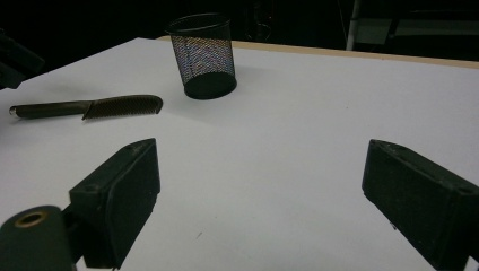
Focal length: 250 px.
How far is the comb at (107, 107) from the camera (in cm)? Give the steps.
Real size: about 21.1 cm
Endpoints: (16, 115), (161, 103)
Size in the image = sqrt((161 - 16)^2 + (115 - 103)^2) = 145 px
Depth = focal length * real size / size in the image = 250 * 21.1 / 145 = 36.4 cm
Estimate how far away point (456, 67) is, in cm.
35.7
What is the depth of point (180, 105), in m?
0.352
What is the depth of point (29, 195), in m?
0.240
